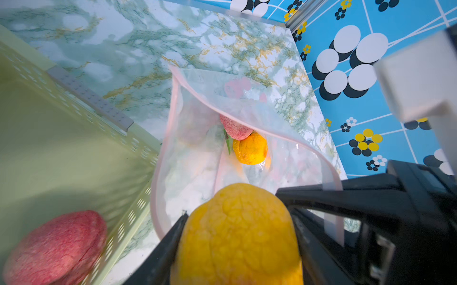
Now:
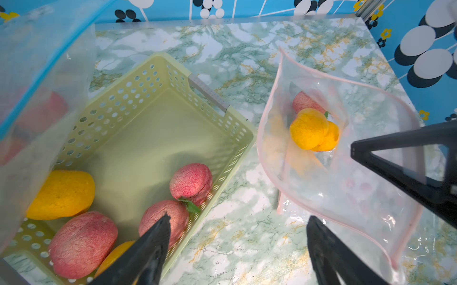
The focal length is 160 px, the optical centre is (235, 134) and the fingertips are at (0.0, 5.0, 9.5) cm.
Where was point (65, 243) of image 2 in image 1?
out of view
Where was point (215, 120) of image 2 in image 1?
[115, 137]
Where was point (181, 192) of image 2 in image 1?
[28, 283]
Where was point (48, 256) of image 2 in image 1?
out of view
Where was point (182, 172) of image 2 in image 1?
[34, 242]
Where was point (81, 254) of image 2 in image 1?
out of view
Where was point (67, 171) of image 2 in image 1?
out of view
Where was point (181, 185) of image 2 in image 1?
[28, 270]
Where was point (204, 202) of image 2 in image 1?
[89, 274]
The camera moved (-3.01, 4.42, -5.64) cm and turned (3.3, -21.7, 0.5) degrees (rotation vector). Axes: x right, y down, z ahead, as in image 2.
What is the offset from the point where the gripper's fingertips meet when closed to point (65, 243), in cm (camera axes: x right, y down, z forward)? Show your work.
Same point in image 1: out of view, so can't triangulate
Estimated depth ≈ 19.6 cm
Right of the camera ≈ -20.9 cm
Down from the camera ≈ 12.6 cm
From the fingertips = (right, down, depth) - fingertips = (-20.9, 12.6, 19.6) - (0.0, 5.0, 9.5) = (-20.9, 7.6, 10.1) cm
Between the fingers? no
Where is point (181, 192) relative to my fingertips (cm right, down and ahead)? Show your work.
Same point in image 1: (28, 283)
Lens distortion: small
Without the rotation = (28, 283) rotated by (-3.3, 21.7, -0.5) degrees = (136, 253)
Shift in y = 253 - 192 = 61 px
Pixels from centre = 253 - 134 = 119 px
Depth = (focal length · move down - pixels from centre · move ahead) / shift = (160 · 4.42 - 119 · (-5.64)) / 61 = (707.2 - (-671.16)) / 61 = 1378.36 / 61 = 22.6 cm
Right of the camera ≈ -7.6 cm
Down from the camera ≈ 7.8 cm
From the fingertips = (right, down, depth) - fingertips = (-7.6, 7.8, 22.6) - (0.0, 5.0, 9.5) = (-7.6, 2.8, 13.1) cm
Between the fingers? no
